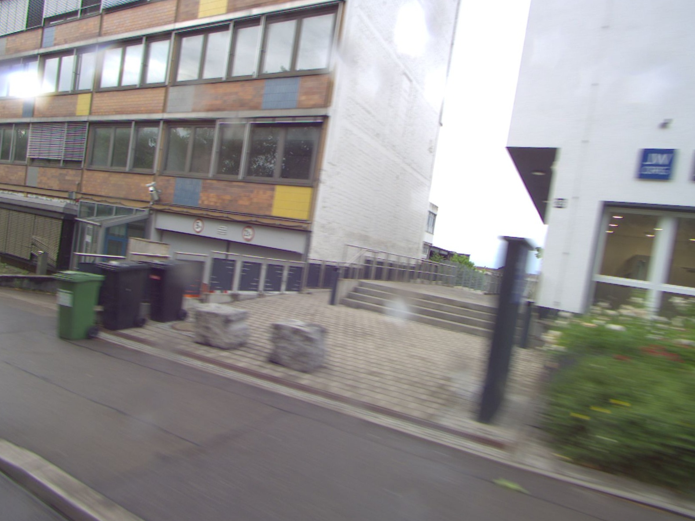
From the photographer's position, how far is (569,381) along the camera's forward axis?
4857 millimetres

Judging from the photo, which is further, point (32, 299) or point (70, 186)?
point (70, 186)

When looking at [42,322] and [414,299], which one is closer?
[42,322]

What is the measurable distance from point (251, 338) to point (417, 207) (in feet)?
49.9

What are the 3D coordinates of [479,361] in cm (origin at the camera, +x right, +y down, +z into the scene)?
(220, 163, 736)

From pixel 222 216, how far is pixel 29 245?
11778 millimetres

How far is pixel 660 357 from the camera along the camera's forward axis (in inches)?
188

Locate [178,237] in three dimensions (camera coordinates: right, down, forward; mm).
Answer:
(-6547, -867, 16525)

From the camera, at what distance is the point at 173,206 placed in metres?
15.9

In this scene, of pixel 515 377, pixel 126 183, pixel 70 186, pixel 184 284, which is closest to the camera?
pixel 515 377

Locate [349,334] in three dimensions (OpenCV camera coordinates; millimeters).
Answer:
(28, 1345, 8189)

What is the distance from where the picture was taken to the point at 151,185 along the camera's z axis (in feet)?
53.2

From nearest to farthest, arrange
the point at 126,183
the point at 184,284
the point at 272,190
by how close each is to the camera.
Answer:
1. the point at 184,284
2. the point at 272,190
3. the point at 126,183

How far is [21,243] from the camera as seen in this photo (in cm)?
1999

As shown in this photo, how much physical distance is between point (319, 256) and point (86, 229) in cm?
1233

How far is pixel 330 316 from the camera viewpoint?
31.8 feet

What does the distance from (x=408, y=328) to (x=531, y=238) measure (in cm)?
548

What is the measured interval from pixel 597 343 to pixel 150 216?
15594mm

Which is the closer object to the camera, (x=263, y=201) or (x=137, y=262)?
(x=137, y=262)

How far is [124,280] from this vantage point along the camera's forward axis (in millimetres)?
6692

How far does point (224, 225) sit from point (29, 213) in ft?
38.8

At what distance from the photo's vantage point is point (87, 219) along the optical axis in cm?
1785

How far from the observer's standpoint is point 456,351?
788 centimetres
